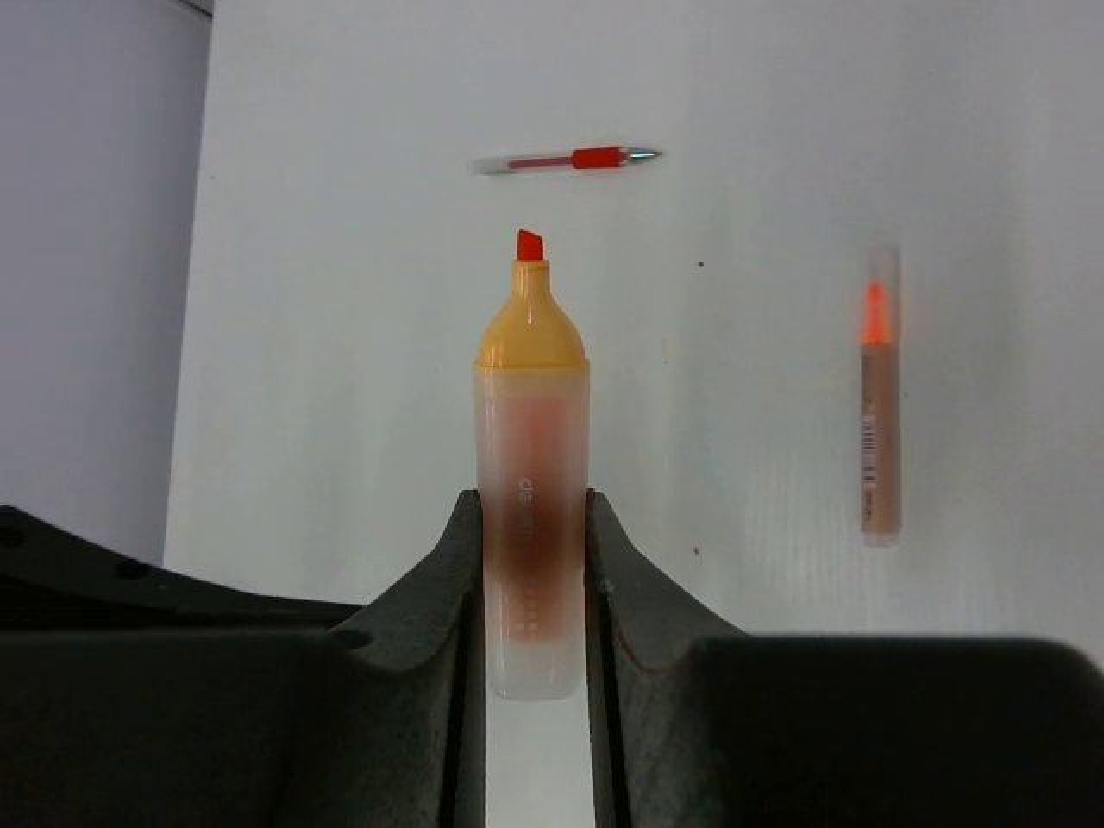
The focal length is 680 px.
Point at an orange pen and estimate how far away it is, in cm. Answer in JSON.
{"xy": [884, 285], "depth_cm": 27.5}
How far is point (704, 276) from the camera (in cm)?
32.6
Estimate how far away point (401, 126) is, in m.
0.48
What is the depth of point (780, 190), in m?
0.31
